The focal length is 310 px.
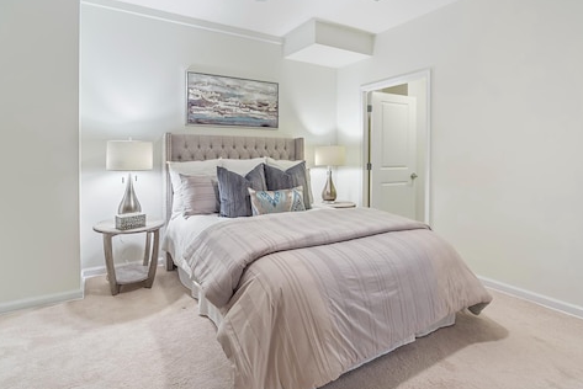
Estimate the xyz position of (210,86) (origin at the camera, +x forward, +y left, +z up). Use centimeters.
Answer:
(340, 94, 124)

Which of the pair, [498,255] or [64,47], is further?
[498,255]

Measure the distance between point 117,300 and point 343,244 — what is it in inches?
74.1

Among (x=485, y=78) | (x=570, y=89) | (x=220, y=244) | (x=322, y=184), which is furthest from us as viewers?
(x=322, y=184)

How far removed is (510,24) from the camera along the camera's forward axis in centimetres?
276

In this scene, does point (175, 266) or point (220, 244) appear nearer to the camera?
point (220, 244)

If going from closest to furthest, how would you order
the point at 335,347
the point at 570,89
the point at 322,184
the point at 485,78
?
the point at 335,347 → the point at 570,89 → the point at 485,78 → the point at 322,184

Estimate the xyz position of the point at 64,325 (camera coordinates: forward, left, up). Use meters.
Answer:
(2.08, 1.56, -0.89)

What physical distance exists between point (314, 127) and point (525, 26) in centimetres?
236

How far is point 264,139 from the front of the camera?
3788 millimetres

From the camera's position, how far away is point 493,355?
80.2 inches

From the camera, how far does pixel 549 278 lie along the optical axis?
2.75 m

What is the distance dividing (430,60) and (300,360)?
3197 mm

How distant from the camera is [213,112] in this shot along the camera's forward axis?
3460mm

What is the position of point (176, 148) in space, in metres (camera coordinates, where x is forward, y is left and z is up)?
(3.19, 1.23, 0.50)

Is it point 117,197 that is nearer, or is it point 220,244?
point 220,244

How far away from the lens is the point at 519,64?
275cm

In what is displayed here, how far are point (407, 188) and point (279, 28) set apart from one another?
2.74 m

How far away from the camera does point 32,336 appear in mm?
1926

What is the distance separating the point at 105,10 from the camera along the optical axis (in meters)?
2.74

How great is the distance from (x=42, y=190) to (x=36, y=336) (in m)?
1.03

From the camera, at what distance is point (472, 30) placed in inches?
118

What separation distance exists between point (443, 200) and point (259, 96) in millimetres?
2343
